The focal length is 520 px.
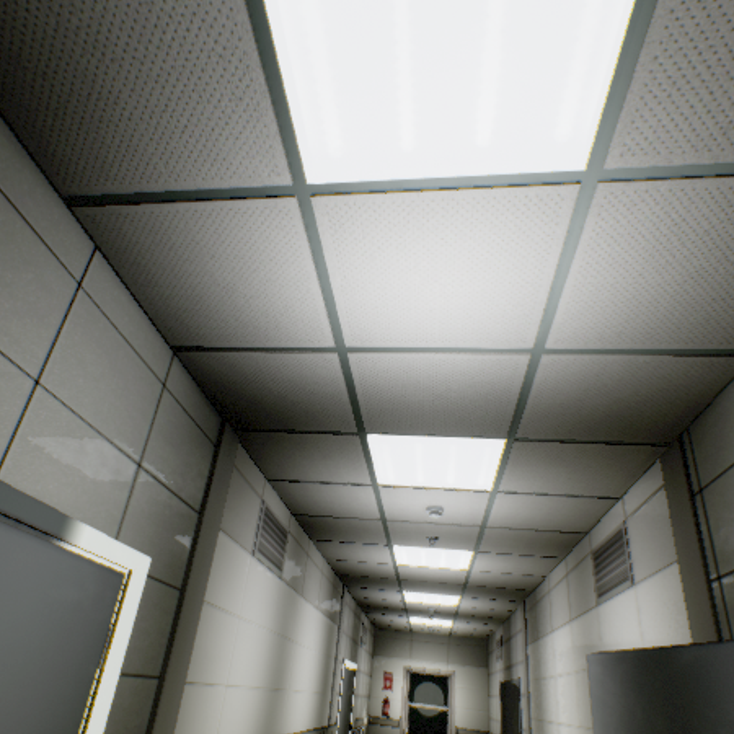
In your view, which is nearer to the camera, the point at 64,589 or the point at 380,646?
the point at 64,589

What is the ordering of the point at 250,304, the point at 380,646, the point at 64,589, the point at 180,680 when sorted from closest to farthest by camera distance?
the point at 64,589 → the point at 250,304 → the point at 180,680 → the point at 380,646

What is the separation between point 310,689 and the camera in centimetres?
634

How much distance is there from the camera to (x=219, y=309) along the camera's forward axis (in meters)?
2.62

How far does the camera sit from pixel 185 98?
69.0 inches

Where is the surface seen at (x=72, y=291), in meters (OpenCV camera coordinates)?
(-1.24, -0.31, 2.18)

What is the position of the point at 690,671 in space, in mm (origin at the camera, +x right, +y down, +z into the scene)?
(1544, 1461, 2413)

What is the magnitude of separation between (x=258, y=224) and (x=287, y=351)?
0.89 meters

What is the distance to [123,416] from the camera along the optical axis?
8.21ft

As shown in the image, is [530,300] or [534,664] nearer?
[530,300]

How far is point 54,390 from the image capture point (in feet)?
6.73

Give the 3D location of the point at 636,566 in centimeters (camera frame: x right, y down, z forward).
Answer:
(199, 149, 380)

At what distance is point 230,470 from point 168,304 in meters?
1.55

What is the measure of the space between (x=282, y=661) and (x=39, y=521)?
4106 millimetres

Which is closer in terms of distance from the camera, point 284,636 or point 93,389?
point 93,389

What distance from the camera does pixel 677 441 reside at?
3268mm

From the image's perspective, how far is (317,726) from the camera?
673 cm

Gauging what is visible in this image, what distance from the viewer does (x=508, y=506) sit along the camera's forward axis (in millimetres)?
4598

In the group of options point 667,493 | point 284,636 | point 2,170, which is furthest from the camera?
point 284,636

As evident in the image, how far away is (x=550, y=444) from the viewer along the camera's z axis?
11.6 feet

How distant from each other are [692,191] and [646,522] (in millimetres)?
2631

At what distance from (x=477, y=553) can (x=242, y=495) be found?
10.8 ft

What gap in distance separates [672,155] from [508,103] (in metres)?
0.57
